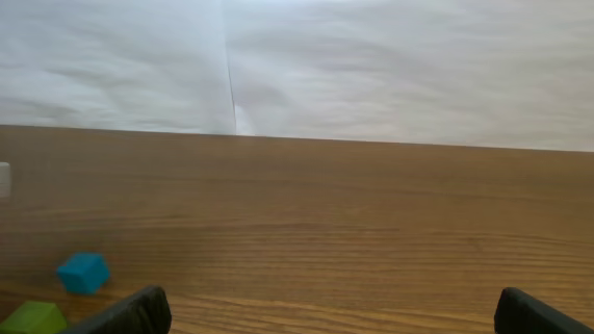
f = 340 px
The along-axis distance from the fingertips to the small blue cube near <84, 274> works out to 0.157 m.
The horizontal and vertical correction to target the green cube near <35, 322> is 0.229 m to the left and 0.138 m down.
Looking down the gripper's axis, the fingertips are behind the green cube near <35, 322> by 0.104 m.
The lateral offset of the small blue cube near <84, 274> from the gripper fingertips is 0.228 m to the left.
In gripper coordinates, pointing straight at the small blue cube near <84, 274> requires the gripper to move down.
